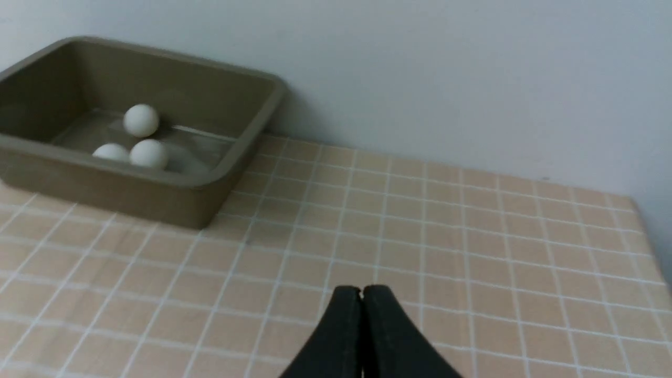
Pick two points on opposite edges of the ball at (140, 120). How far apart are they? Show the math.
Real span ≈ 4.2 cm
Edge pixels: (123, 120), (158, 120)
Apparent span = 158 − 123 = 35 px
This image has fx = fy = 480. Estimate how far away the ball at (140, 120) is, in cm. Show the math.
Depth = focal length × real span ÷ apparent span = 480 × 4.2 ÷ 35 = 57.6 cm
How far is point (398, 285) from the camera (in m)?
0.478
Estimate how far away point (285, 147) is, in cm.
63.7
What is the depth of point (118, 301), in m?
0.434
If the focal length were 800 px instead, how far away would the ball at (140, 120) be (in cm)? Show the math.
Depth = focal length × real span ÷ apparent span = 800 × 4.2 ÷ 35 = 96.0 cm
